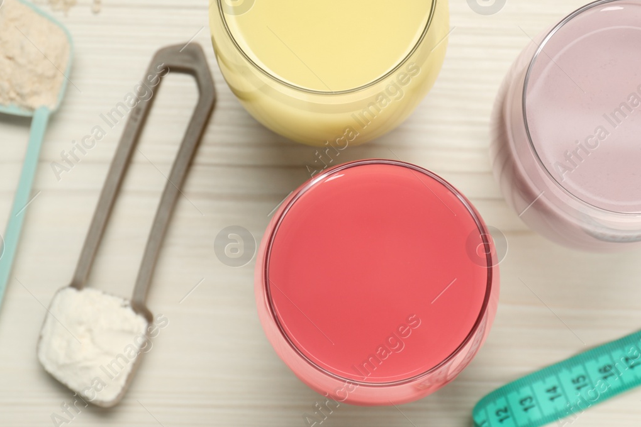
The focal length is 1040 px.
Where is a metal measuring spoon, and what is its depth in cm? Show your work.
Location: (97, 316)
Edge pixels: (77, 391), (191, 44)
Size in pixels = √((191 - 77)² + (391 - 44)²) = 365 px
Actual size ≈ 12.9 cm
Depth = focal length · actual size / size in pixels = 1040 · 12.9 / 365 = 36.8 cm
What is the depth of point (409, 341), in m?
0.32
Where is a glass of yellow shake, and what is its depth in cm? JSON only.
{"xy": [329, 14], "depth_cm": 32.1}
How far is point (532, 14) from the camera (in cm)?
38.9
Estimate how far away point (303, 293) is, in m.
0.32
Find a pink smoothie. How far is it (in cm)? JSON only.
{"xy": [618, 122], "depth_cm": 32.5}
